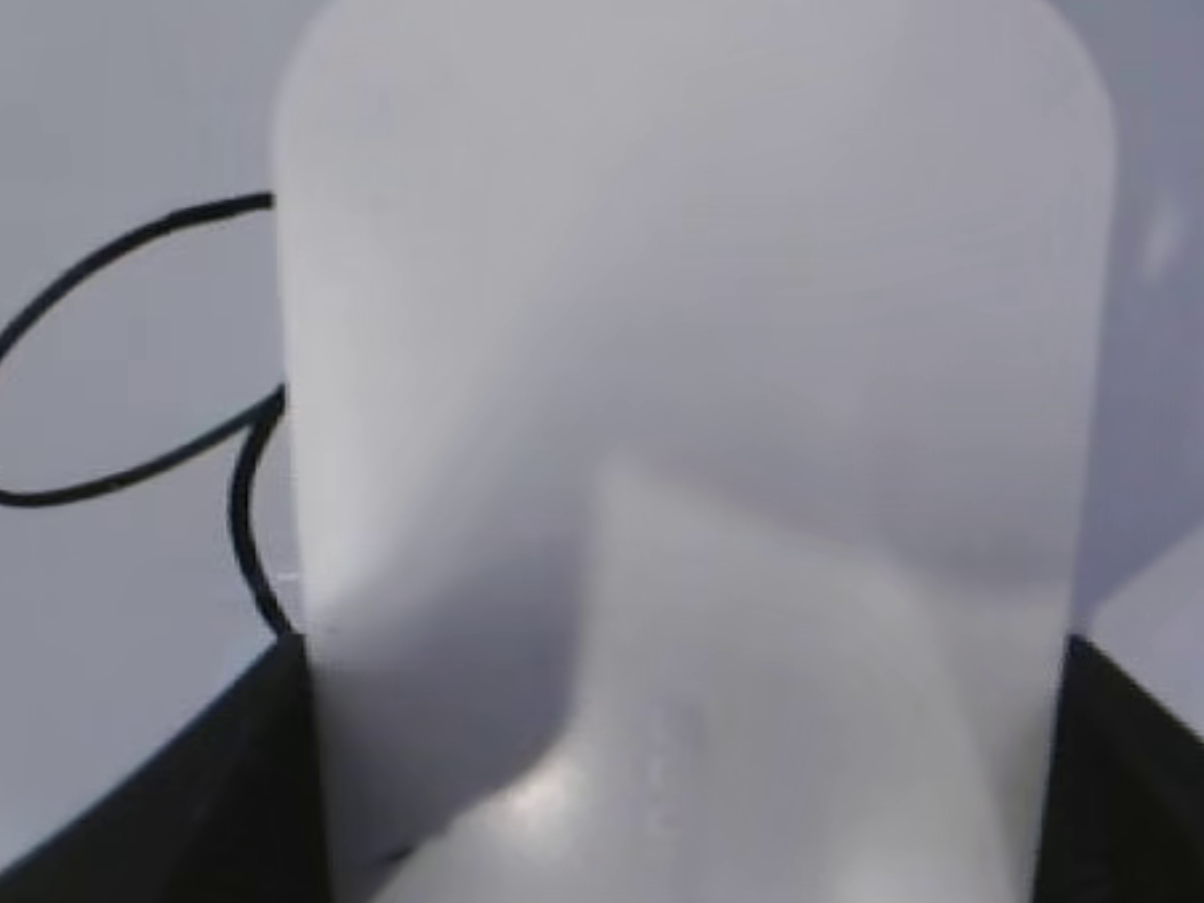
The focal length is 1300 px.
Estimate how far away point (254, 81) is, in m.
0.123
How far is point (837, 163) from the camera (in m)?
0.094
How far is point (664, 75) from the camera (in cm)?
9.3
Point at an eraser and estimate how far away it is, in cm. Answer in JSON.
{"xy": [683, 435], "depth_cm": 9.9}
